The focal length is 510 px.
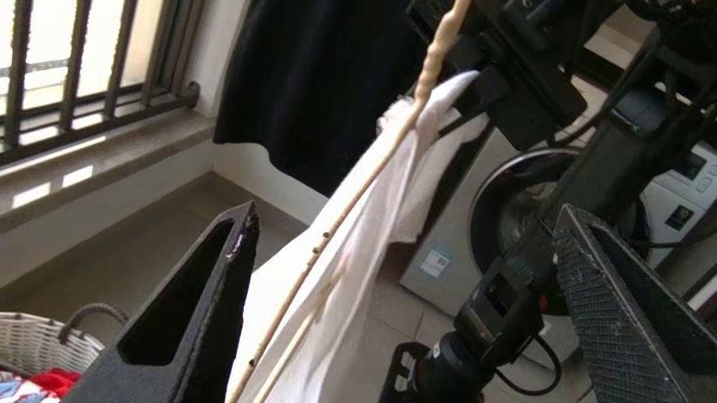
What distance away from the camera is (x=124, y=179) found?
124.0cm

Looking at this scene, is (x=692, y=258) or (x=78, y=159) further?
(x=692, y=258)

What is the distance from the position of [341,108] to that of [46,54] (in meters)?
0.590

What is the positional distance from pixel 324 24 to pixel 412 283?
1122 mm

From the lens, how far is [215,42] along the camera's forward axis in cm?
144.7

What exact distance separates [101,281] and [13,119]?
18.32 inches

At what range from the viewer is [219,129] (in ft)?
3.048

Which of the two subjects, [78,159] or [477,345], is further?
[78,159]

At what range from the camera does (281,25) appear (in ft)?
2.624

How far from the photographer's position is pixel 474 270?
1617 millimetres

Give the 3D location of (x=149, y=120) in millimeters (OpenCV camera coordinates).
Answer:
(-559, -216, 1386)

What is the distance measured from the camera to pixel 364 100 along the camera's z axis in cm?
83.2

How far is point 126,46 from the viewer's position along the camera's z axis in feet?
3.731

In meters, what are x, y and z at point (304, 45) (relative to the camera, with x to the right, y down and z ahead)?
(-0.081, -0.235, 0.794)

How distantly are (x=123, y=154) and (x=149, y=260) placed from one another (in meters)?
0.309

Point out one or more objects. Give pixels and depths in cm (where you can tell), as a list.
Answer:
- hanger wire (325, 234)
- black garment (323, 51): 80.1 cm
- washing machine (487, 216): 150.2 cm

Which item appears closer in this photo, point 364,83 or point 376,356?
point 364,83

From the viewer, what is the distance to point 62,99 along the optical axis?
3.425 ft
